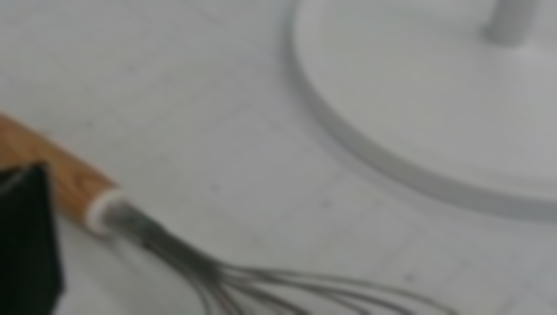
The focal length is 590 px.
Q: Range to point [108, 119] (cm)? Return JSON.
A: {"result_cm": 25.8}
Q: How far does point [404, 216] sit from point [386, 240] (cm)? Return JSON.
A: {"result_cm": 1.4}
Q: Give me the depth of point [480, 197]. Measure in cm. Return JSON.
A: {"result_cm": 22.0}
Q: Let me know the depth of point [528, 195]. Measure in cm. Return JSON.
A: {"result_cm": 21.5}
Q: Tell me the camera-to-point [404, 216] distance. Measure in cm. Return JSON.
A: {"result_cm": 22.2}
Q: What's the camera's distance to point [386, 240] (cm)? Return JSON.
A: {"result_cm": 21.4}
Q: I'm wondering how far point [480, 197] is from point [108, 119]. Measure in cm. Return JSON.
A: {"result_cm": 15.8}
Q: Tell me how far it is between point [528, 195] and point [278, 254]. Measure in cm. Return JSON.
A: {"result_cm": 9.3}
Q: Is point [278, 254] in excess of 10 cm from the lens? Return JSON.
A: {"result": true}
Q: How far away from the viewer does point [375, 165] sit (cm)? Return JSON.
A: {"result_cm": 23.8}
